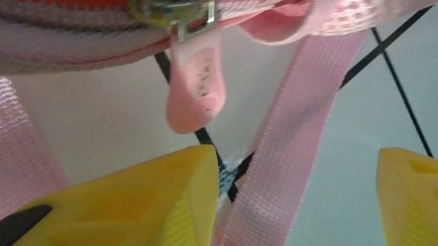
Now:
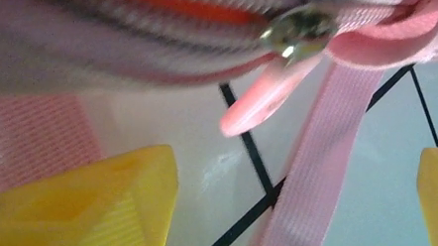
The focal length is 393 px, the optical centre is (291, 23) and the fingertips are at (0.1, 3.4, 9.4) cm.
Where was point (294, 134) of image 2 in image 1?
[262, 113]
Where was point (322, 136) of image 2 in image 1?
[290, 116]
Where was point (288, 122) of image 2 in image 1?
[257, 100]
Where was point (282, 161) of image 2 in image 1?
[250, 139]
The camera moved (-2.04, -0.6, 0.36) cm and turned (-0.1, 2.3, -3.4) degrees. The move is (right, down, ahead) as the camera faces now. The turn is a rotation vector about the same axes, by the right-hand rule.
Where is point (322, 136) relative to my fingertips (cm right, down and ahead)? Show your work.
In image 1: (290, 116)
Lens distortion: small
Without the rotation = (290, 116) rotated by (0.1, -2.3, 3.4) degrees = (269, 115)
Disparity in x = 269 - 322 = -53 px
Pixels from centre = 269 - 291 = -22 px
Depth = (focal length * move right - pixels from centre * move ahead) / disparity = (393 * (-2.04) - (-22) * 0.36) / (-53) = (-801.72 - (-7.92)) / (-53) = -793.8 / (-53) = 15.0 cm
Right of the camera = (x - centre x) * depth / focal length = (322 - 291) * 15.0 / 393 = 1.2 cm
Down from the camera = (y - centre y) * depth / focal length = (136 - 23) * 15.0 / 393 = 4.3 cm
Offset = (right, down, depth) - fingertips = (1.2, 4.3, 15.0) - (0.1, 3.4, 9.4) = (1.1, 0.9, 5.6) cm
Between the fingers? no
